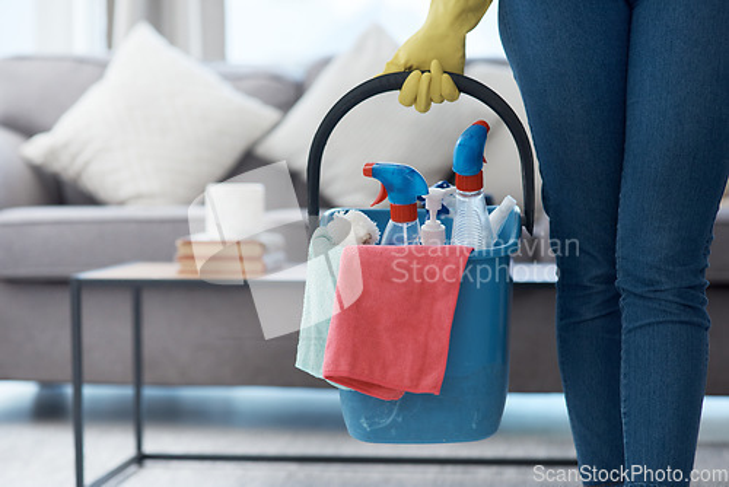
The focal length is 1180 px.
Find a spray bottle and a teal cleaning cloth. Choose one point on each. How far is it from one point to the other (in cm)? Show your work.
Spray bottle: pixel (471, 190), depth ≈ 136.8 cm
Teal cleaning cloth: pixel (318, 301), depth ≈ 134.8 cm
Gap across the image ≈ 21.9 cm
Depth gap = 136.8 - 134.8 = 2.0 cm
Total distance = √(gap across the image² + depth gap²) = √(21.9² + 2.0²) = 22.0 cm
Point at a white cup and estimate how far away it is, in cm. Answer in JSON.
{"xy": [234, 210], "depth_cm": 194.8}
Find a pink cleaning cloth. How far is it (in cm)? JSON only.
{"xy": [394, 318], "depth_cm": 133.0}
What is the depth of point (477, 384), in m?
1.36
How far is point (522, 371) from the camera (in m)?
2.11
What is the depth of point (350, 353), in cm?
132.0
